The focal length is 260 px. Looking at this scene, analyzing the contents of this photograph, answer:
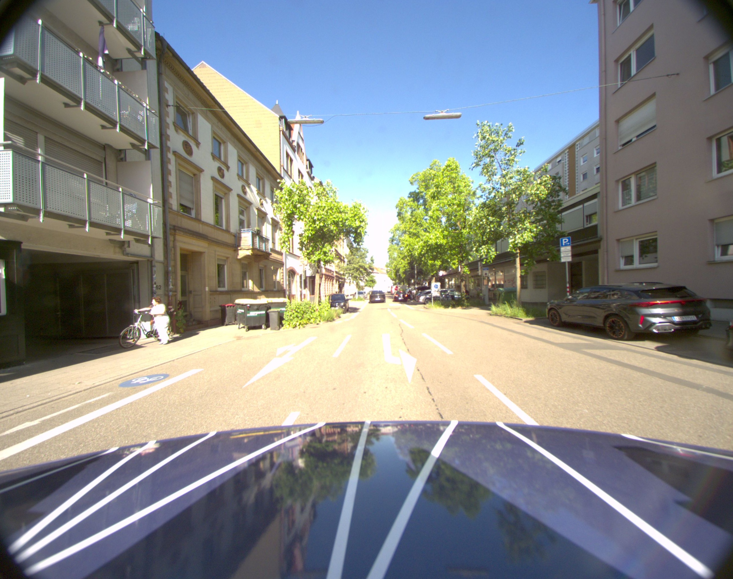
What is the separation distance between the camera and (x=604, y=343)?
7609 millimetres

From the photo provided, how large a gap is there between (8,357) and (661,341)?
16.4m

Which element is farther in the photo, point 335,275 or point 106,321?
point 335,275

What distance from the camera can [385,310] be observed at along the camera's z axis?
68.8 feet

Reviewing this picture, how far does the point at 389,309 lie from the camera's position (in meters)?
20.8

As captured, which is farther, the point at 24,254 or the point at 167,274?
the point at 167,274

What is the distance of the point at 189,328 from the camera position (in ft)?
36.6

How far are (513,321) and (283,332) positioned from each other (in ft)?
36.4

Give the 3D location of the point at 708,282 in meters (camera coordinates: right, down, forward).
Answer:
(11.46, -0.32, 8.66)

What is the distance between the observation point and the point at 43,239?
20.6 ft

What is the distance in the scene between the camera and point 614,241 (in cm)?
1208

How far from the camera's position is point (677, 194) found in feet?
31.2

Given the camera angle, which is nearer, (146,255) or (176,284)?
(146,255)

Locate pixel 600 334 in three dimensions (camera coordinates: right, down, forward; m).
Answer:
(7.86, 1.41, 8.70)

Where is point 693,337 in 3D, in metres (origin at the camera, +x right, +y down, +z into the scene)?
(8.71, 1.22, 6.90)

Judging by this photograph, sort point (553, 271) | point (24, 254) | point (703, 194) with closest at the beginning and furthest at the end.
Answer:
point (24, 254) < point (703, 194) < point (553, 271)

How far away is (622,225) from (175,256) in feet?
63.3

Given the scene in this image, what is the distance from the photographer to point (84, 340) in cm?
906

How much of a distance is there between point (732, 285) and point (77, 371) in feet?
60.4

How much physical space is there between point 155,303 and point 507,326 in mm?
13095

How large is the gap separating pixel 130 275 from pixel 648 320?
51.3 ft

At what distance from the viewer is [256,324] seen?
11.1 m

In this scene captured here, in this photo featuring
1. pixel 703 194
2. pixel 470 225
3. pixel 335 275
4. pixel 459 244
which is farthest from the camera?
pixel 335 275
